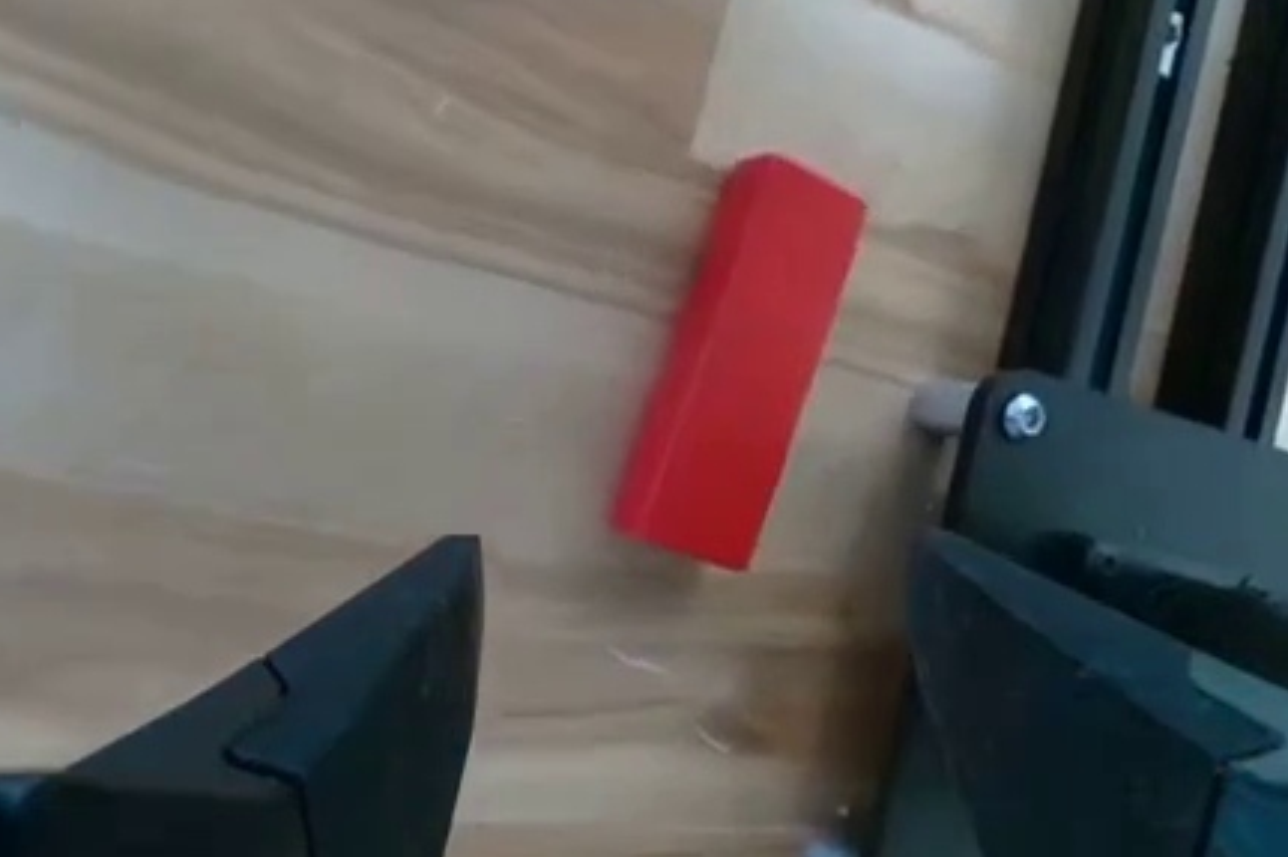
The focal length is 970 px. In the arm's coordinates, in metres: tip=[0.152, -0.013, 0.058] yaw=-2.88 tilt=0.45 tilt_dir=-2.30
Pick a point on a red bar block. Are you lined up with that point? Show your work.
Red bar block: at (784, 234)
Going straight down, the gripper lands at: (516, 459)
Gap right in the image ≈ 0.050 m
Gap up in the image ≈ 0.041 m
Image right, in the arm's axes = (cos(yaw), sin(yaw)) = (cos(-2.88), sin(-2.88)) = (-0.966, -0.259)
Image up, in the arm's axes = (-sin(yaw), cos(yaw)) = (0.259, -0.966)
Move = gap right × image right + gap up × image up = 0.050 × (-0.966, -0.259) + 0.041 × (0.259, -0.966) = (-0.038, -0.053) m
Target = tip + move = (0.152, -0.013) + (-0.038, -0.053) = (0.114, -0.066) m
Length of the move = √((-0.038)² + (-0.053)²) = 0.065 m
Lined up (within 0.02 m)? 0.065 ≥ 0.02, so no
